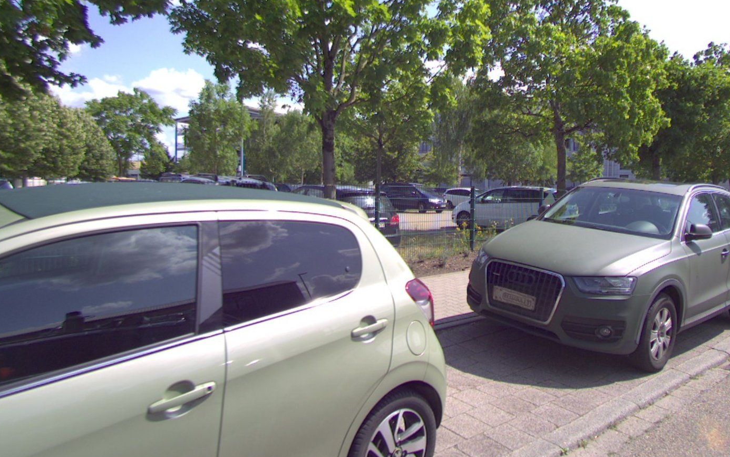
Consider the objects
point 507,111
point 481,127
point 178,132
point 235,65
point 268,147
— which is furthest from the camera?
point 268,147

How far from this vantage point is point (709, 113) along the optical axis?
65.1ft

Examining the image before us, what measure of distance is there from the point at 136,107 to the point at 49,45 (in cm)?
7044

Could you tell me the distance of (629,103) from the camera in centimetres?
1438

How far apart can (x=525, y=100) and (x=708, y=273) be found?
35.4ft

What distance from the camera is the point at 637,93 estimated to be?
47.0 ft

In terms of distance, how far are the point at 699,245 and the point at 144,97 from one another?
7857 centimetres

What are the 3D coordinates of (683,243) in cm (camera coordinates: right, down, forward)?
(293, 13, 467)

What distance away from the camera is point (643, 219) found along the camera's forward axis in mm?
6083

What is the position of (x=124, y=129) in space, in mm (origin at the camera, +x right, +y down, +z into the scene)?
(-31246, -12482, 69298)

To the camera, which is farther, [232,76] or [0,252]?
[232,76]

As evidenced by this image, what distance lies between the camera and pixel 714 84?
1914cm

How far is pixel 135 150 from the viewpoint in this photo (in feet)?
245

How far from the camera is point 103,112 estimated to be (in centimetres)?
6912

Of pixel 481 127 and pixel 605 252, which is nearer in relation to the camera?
pixel 605 252

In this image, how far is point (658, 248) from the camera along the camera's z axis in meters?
4.41

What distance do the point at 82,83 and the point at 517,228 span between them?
730 cm

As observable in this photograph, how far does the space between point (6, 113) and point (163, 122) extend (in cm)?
5670

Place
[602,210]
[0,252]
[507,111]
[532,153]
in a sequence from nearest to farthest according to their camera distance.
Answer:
[0,252], [602,210], [507,111], [532,153]

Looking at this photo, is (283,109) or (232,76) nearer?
(232,76)

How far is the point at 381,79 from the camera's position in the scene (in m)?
8.39

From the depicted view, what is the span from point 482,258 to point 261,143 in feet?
151

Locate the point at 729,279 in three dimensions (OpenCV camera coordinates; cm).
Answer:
(377, 51, 526)
